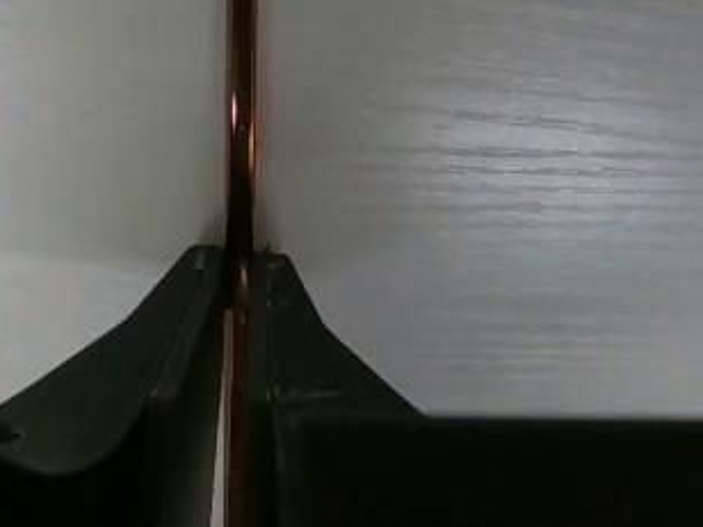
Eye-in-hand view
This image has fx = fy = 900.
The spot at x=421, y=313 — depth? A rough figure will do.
16 cm
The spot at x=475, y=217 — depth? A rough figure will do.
15 cm
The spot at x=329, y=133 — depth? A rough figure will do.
14 cm
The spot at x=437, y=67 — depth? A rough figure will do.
13 cm
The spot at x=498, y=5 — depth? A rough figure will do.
13 cm
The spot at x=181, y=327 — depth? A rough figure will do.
11 cm
